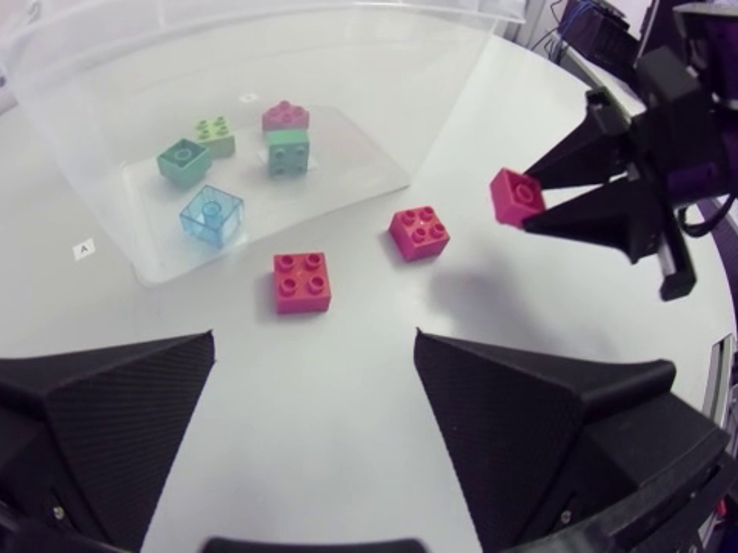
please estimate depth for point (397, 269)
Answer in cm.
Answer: 24.2
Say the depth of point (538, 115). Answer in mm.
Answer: 445
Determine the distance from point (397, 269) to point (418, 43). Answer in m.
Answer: 0.147
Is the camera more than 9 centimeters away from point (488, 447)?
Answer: no
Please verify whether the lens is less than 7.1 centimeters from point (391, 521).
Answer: no
